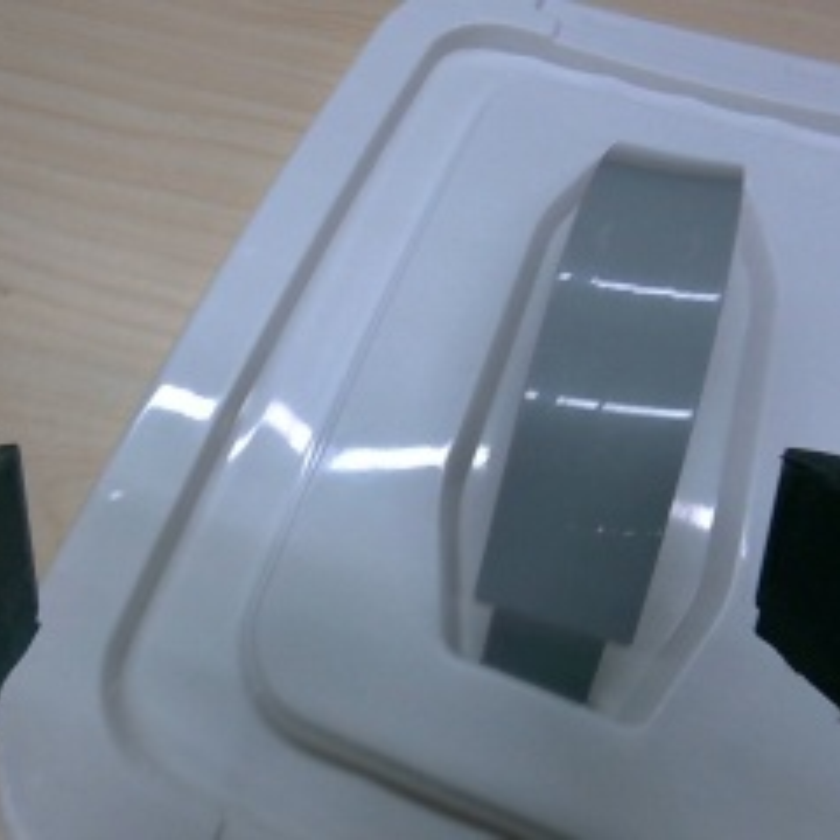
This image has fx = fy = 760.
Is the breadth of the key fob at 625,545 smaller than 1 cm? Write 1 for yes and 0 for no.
I don't see the key fob anywhere in the frame.

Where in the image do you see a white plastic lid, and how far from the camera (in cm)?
565,421, 11.6 cm

